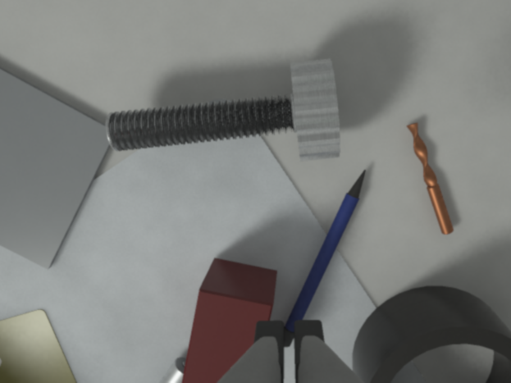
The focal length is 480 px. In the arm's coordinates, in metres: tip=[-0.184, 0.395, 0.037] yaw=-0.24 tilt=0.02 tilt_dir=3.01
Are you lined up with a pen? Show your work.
Pen: pixel (323, 258)
Going straight down, the gripper lands at: (292, 229)
Offset right in the picture ~ 0.017 m
Offset up in the picture ~ -0.015 m
Picture right, in the arm's axes = (cos(yaw), sin(yaw)) = (cos(-0.24), sin(-0.24)) = (0.971, -0.238)
Picture up, in the arm's axes = (-sin(yaw), cos(yaw)) = (0.238, 0.971)
Move = offset right * picture right + offset up * picture up = 0.017 * (0.971, -0.238) + (-0.015) * (0.238, 0.971) = (0.013, -0.019) m
Goal = tip + move = (-0.184, 0.395) + (0.013, -0.019) = (-0.171, 0.376) m
Length of the move = sqrt(0.013**2 + (-0.019)**2) = 0.023 m
Lined up (within 0.02 m)? 0.023 >= 0.02, so no
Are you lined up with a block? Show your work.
Block: pixel (227, 317)
Going straight down, the gripper lands at: (292, 229)
Offset right in the picture ~ -0.031 m
Offset up in the picture ~ -0.031 m
Picture right, in the arm's axes = (cos(yaw), sin(yaw)) = (cos(-0.24), sin(-0.24)) = (0.971, -0.238)
Picture up, in the arm's axes = (-sin(yaw), cos(yaw)) = (0.238, 0.971)
Move = offset right * picture right + offset up * picture up = -0.031 * (0.971, -0.238) + (-0.031) * (0.238, 0.971) = (-0.037, -0.023) m
Goal = tip + move = (-0.184, 0.395) + (-0.037, -0.023) = (-0.221, 0.372) m
Length of the move = sqrt((-0.037)**2 + (-0.023)**2) = 0.044 m
Lined up (within 0.02 m)? 0.044 >= 0.02, so no
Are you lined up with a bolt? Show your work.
Bolt: pixel (243, 117)
Going straight down, the gripper lands at: (292, 229)
Offset right in the picture ~ -0.023 m
Offset up in the picture ~ 0.064 m
Picture right, in the arm's axes = (cos(yaw), sin(yaw)) = (cos(-0.24), sin(-0.24)) = (0.971, -0.238)
Picture up, in the arm's axes = (-sin(yaw), cos(yaw)) = (0.238, 0.971)
Move = offset right * picture right + offset up * picture up = -0.023 * (0.971, -0.238) + 0.064 * (0.238, 0.971) = (-0.007, 0.068) m
Goal = tip + move = (-0.184, 0.395) + (-0.007, 0.068) = (-0.191, 0.463) m
Length of the move = sqrt((-0.007)**2 + 0.068**2) = 0.068 m
Lined up (within 0.02 m)? 0.068 >= 0.02, so no
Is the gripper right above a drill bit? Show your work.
Drill bit: pixel (431, 182)
Going straight down, the gripper lands at: (292, 229)
Offset right in the picture ~ 0.076 m
Offset up in the picture ~ 0.027 m
Picture right, in the arm's axes = (cos(yaw), sin(yaw)) = (cos(-0.24), sin(-0.24)) = (0.971, -0.238)
Picture up, in the arm's axes = (-sin(yaw), cos(yaw)) = (0.238, 0.971)
Move = offset right * picture right + offset up * picture up = 0.076 * (0.971, -0.238) + 0.027 * (0.238, 0.971) = (0.080, 0.008) m
Goal = tip + move = (-0.184, 0.395) + (0.080, 0.008) = (-0.104, 0.403) m
Length of the move = sqrt(0.080**2 + 0.008**2) = 0.080 m
Lined up (within 0.02 m)? 0.080 >= 0.02, so no
